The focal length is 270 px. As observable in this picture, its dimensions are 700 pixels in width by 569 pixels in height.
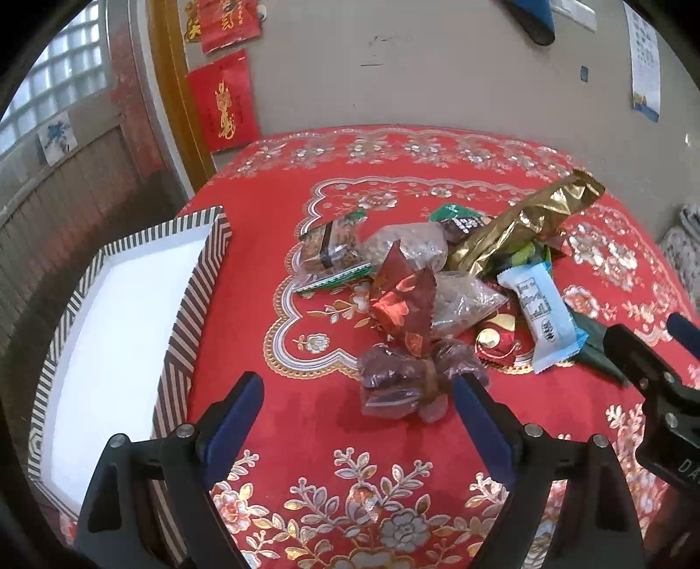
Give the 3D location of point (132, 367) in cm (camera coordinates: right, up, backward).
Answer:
(-20.3, -6.0, -17.5)

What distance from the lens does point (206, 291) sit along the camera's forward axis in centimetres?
21.2

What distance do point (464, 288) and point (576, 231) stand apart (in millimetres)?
248

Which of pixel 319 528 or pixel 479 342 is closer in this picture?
pixel 319 528

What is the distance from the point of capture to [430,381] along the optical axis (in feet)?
0.410

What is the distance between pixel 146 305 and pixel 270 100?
55.9cm

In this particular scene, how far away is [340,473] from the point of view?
0.128 m

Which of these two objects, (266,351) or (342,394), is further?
(266,351)

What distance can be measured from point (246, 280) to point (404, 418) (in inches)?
7.04

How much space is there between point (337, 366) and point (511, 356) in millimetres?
118

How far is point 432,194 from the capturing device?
31.0 centimetres

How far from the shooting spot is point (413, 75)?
17.06 inches

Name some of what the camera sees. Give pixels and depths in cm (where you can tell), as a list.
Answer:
- red foil packet [405, 306]: 14.5 cm
- gold foil bag [524, 223]: 18.1 cm
- red flowered tablecloth [332, 446]: 13.9 cm
- white-and-blue packet [542, 314]: 15.4 cm
- clear purplish tied bag [415, 380]

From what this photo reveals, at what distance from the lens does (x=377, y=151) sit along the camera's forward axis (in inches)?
16.65

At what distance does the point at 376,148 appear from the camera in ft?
1.420

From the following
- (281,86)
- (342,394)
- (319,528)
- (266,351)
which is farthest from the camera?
(281,86)

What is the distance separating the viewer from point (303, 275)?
0.212 m

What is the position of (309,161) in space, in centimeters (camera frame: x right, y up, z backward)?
(-8.1, 24.1, -41.4)
